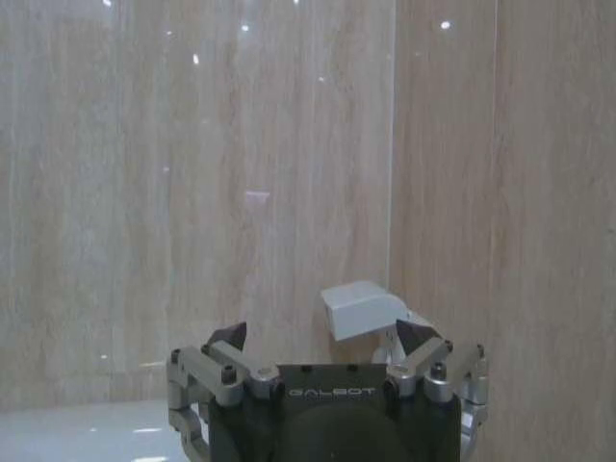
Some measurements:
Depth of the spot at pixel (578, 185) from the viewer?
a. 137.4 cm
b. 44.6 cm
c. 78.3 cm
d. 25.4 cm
d

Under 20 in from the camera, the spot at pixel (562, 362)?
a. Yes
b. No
a

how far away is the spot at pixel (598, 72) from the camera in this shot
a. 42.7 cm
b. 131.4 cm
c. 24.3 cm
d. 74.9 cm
c

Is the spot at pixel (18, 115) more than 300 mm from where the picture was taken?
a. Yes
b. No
a

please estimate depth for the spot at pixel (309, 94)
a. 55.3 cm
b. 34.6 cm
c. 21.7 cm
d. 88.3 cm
a

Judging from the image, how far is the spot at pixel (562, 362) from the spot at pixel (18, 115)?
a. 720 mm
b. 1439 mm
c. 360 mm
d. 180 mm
a

